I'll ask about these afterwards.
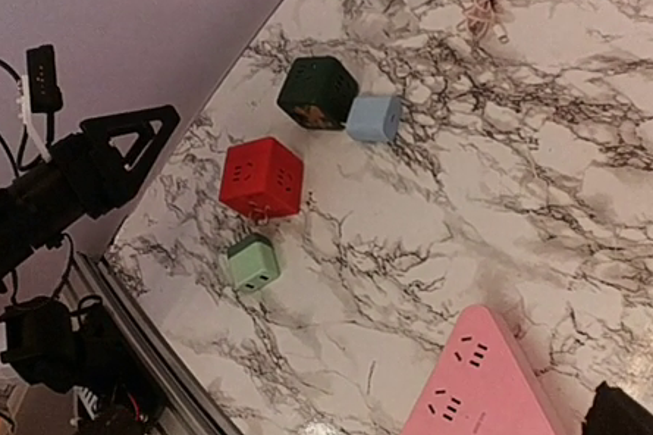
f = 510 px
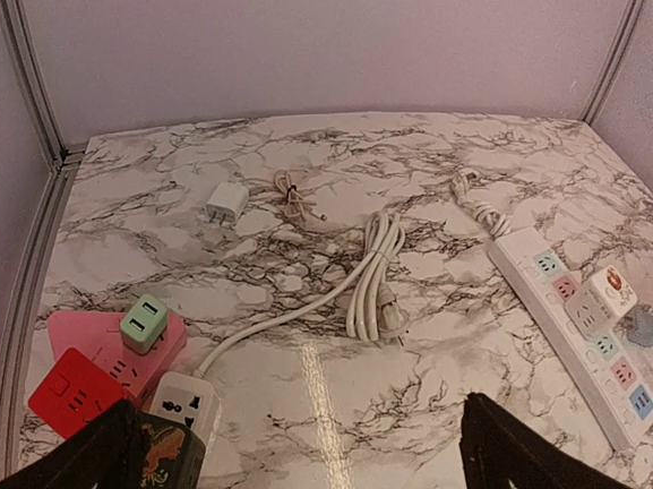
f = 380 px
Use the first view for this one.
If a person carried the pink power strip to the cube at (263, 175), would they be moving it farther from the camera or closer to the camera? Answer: farther
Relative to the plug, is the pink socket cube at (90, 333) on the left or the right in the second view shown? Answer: left
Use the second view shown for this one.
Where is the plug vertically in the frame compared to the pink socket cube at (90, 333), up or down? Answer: up
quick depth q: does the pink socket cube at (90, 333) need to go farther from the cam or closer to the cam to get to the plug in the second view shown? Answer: farther
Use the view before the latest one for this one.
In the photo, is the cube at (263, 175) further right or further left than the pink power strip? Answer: left
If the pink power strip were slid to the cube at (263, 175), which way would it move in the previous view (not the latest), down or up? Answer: up
